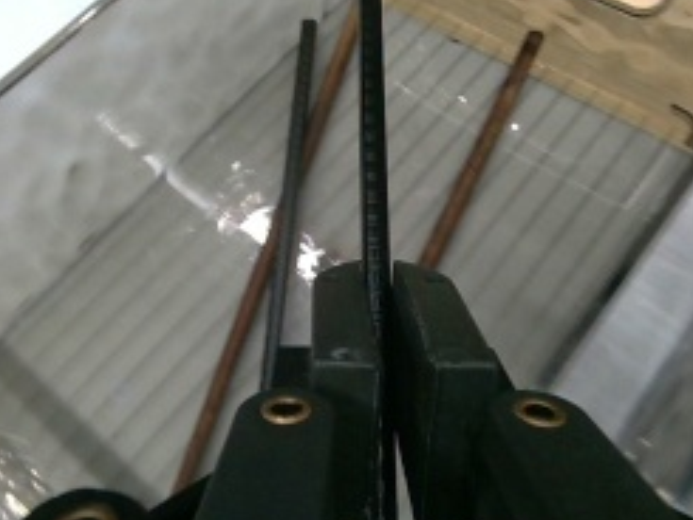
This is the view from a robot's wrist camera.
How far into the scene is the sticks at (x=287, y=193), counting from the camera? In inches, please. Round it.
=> 9 inches.
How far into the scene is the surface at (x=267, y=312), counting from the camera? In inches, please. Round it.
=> 8 inches.
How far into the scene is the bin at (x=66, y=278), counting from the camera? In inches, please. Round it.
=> 8 inches.
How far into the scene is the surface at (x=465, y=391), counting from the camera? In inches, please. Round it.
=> 3 inches.
